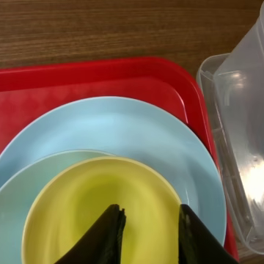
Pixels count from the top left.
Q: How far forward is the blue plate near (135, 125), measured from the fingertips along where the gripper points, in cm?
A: Estimated 11.8 centimeters.
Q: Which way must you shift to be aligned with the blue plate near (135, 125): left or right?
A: Left, no doubt.
